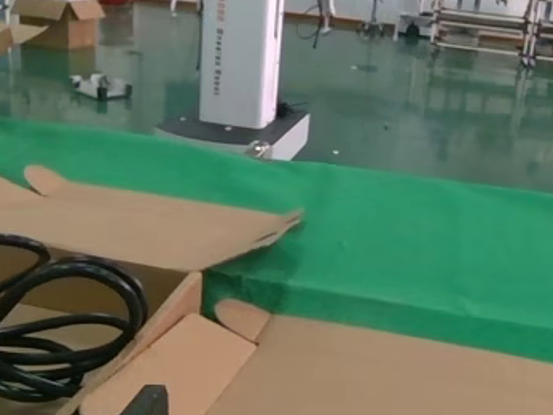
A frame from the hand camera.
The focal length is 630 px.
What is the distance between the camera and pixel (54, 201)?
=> around 64 cm
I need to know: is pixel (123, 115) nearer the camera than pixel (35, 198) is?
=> nope
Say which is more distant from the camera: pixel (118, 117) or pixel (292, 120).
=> pixel (118, 117)
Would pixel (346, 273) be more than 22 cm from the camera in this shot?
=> yep
